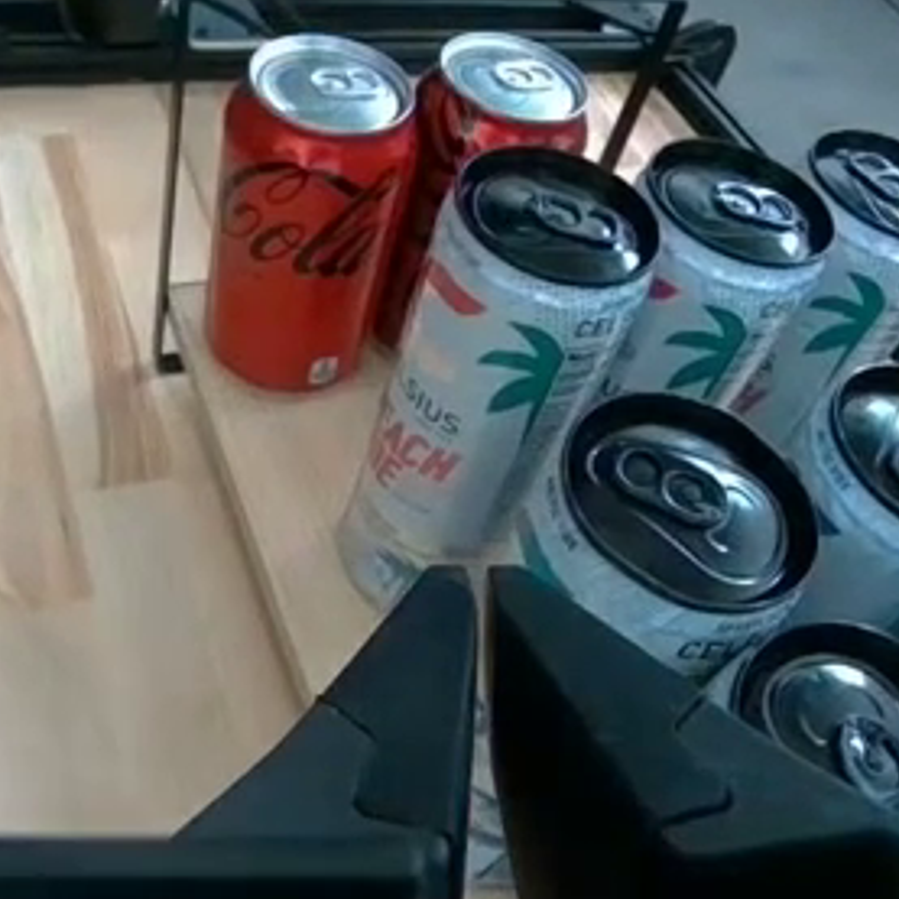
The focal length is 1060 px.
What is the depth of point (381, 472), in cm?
32.4
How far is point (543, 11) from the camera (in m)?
0.727
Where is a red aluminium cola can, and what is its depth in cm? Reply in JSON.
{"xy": [319, 137], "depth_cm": 32.2}
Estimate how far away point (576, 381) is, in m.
0.277
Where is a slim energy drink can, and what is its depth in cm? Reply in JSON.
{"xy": [666, 517], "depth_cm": 20.7}
